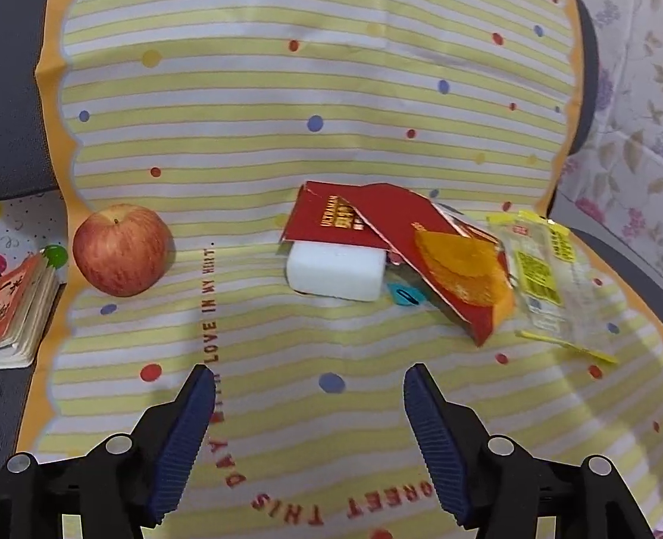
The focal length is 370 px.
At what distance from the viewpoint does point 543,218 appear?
399mm

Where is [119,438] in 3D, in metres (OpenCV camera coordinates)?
(-0.049, 0.040, 0.069)

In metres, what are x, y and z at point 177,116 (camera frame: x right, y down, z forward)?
(-0.119, -0.122, 0.253)

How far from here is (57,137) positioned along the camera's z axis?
0.23 m

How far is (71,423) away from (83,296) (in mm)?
130

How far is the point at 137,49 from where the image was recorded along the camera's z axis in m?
0.21

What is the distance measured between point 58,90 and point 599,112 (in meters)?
0.80

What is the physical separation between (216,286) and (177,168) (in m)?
0.10

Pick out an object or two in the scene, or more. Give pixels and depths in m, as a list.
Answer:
- striped cloth [245,71]: 0.249 m

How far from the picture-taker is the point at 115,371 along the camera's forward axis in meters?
0.21

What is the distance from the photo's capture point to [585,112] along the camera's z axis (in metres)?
0.38

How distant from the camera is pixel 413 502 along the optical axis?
148 millimetres

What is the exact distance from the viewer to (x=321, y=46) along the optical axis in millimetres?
259

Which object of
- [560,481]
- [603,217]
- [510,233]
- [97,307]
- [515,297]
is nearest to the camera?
[560,481]

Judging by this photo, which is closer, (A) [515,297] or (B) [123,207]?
(B) [123,207]

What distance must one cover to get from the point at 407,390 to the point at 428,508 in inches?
3.36

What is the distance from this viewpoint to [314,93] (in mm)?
279

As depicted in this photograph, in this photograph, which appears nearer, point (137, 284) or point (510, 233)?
point (137, 284)
